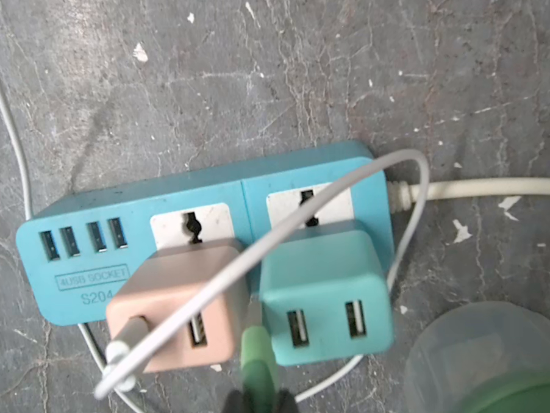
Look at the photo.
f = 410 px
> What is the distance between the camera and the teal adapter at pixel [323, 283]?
124 millimetres
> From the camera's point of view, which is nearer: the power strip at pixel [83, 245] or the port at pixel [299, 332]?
the port
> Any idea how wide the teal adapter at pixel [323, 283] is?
37 millimetres
